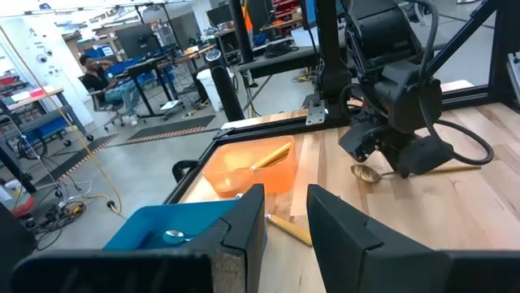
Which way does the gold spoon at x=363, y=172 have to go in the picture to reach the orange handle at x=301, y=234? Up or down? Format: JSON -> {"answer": "down"}
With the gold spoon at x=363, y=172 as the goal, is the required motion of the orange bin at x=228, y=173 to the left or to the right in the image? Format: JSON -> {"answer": "right"}
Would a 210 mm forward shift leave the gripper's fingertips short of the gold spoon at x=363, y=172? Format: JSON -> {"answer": true}
